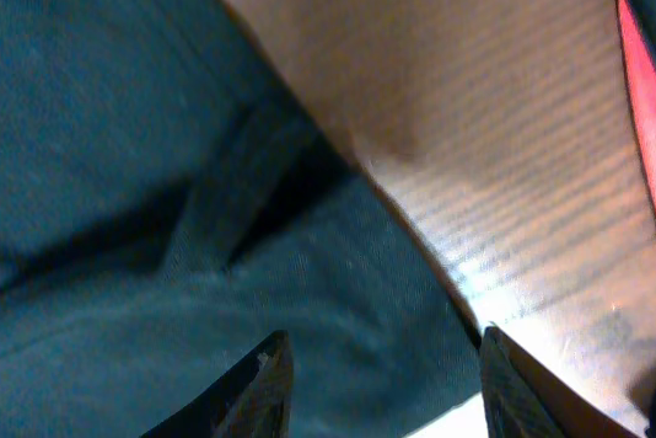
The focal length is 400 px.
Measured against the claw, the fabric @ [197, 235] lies left.
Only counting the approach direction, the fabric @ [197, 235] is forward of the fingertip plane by six centimetres.
